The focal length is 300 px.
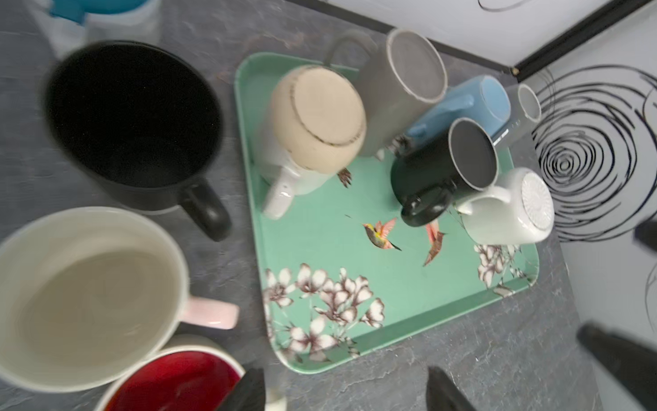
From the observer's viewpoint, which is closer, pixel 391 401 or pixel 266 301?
pixel 266 301

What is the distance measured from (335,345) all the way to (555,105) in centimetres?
64.5

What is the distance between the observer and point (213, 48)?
0.324 metres

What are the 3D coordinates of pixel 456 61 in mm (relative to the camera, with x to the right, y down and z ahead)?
(229, -239, 522)

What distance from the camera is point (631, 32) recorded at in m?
0.495

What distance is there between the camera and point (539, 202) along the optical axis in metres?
0.370

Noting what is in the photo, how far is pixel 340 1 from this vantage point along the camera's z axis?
444mm

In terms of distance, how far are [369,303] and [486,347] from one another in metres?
0.202

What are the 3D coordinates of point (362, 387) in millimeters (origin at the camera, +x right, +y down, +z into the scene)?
(36, 176, 307)

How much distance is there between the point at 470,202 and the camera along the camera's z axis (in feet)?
1.329

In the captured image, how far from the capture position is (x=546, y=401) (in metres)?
0.425

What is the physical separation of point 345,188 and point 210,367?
0.212 meters

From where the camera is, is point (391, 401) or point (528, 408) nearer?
point (391, 401)

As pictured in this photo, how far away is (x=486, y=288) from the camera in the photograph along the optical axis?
418mm

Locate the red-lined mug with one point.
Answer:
(161, 406)

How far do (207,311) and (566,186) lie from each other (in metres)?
0.695

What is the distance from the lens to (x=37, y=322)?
0.159 m

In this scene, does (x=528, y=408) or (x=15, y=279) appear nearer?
(x=15, y=279)
